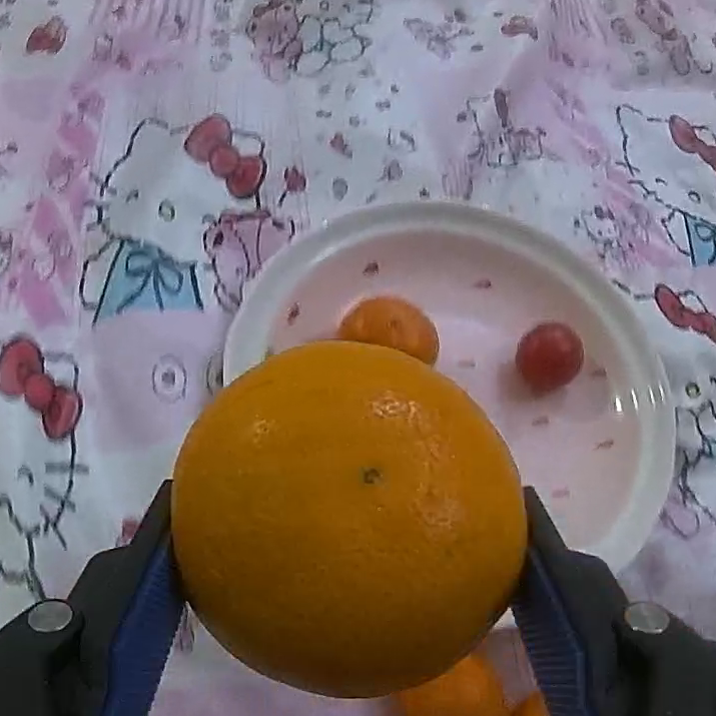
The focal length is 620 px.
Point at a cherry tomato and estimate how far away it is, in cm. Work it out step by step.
Pixel: (551, 350)
Edges: (524, 381), (574, 331)
Apparent span = sqrt((574 - 524)^2 + (381 - 331)^2) = 71 px
Physical span ≈ 3.2 cm
Distance from the camera = focal length * physical span / apparent span = 620 * 3.2 / 71 = 27.9 cm
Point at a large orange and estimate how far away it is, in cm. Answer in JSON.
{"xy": [344, 504], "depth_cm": 8.6}
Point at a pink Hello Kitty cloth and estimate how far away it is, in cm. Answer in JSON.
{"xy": [205, 34], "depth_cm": 37.7}
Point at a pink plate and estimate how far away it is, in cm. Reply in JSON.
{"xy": [595, 446], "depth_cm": 26.6}
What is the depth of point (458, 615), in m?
0.086
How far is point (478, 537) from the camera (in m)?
0.089
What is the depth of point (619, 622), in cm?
7.4
